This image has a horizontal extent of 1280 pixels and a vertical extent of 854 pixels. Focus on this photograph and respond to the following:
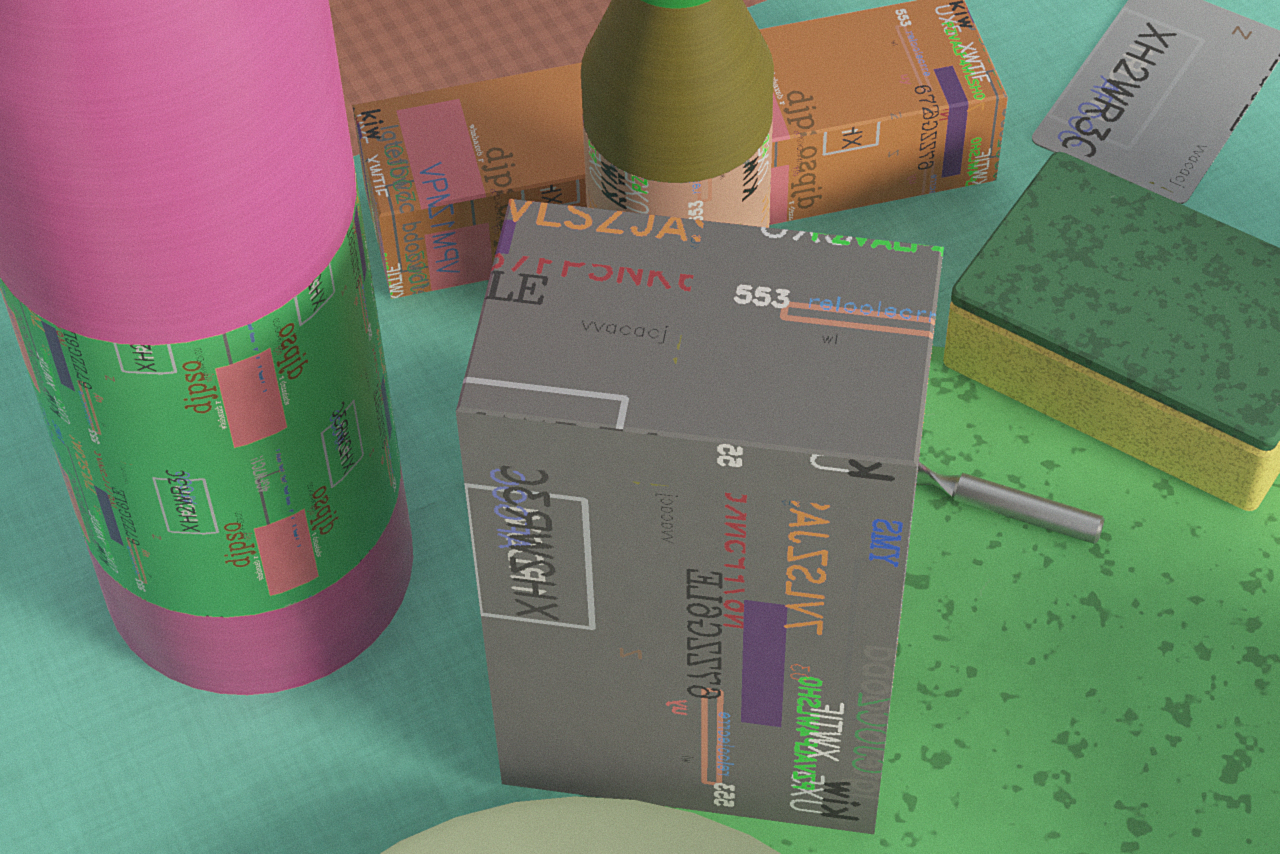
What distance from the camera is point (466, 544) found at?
74.8 centimetres

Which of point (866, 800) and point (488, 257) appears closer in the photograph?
point (866, 800)

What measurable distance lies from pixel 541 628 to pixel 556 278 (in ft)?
0.307

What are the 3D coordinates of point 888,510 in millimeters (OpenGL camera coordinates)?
(54, -18, -569)

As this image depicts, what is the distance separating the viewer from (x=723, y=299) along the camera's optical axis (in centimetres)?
58.1

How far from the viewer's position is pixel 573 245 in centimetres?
59.1

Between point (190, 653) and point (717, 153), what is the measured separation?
0.639 ft

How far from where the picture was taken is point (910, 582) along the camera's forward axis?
2.411 ft

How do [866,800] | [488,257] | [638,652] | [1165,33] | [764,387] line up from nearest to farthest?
[764,387] → [638,652] → [866,800] → [488,257] → [1165,33]

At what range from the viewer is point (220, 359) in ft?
1.979

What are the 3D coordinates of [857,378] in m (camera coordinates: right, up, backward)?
(0.047, 0.010, -0.567)

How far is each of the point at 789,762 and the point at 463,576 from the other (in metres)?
0.125

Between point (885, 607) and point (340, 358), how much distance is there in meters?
0.145

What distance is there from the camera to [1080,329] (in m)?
0.742

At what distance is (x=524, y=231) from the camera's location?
59.4 centimetres

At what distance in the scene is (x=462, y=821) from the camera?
26.36 inches

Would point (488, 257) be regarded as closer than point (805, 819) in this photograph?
No

